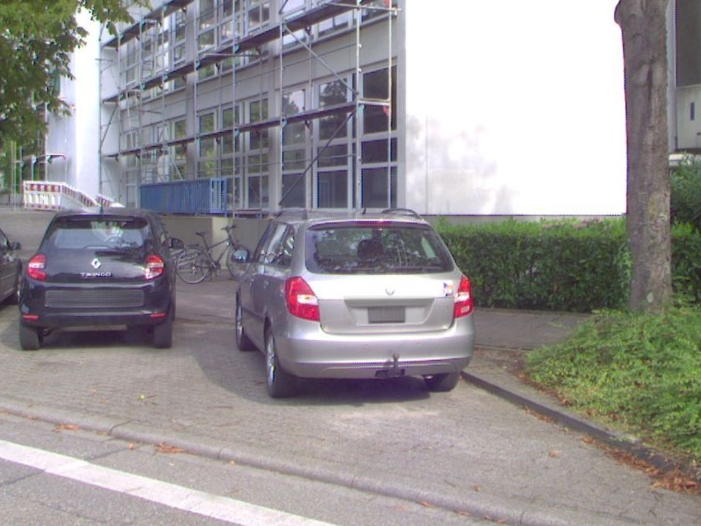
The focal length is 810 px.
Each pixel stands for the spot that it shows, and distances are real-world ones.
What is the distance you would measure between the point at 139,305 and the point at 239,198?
14.0 meters

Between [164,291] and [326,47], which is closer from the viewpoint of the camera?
[164,291]

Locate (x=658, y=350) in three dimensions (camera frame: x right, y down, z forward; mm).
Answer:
(2378, 643, 6392)

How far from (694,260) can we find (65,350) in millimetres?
7793

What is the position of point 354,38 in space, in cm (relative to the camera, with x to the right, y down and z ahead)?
(8, -450, 1663)

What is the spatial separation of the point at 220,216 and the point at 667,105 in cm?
1675

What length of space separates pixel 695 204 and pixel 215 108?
1521 cm

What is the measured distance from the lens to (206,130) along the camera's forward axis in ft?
80.5

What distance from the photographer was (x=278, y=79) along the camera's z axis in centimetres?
1957

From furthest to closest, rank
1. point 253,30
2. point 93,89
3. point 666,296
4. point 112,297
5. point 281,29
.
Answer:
point 93,89, point 253,30, point 281,29, point 112,297, point 666,296

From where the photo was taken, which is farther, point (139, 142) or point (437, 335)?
point (139, 142)

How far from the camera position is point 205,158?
78.7ft

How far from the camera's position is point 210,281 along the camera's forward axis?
16670 mm

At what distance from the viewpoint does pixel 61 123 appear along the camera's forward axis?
32250mm

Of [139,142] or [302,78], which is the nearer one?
[302,78]

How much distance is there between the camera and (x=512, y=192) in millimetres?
16665

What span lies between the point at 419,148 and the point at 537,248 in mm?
4286

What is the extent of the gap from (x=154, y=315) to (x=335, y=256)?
342cm

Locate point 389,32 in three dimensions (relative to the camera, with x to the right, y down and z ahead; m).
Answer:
(0.75, -4.33, 15.57)

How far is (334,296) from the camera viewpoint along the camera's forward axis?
6079 millimetres

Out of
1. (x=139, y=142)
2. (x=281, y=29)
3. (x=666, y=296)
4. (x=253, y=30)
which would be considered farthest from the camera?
(x=139, y=142)

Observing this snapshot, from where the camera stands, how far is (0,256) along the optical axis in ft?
37.2

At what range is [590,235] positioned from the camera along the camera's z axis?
11090 millimetres
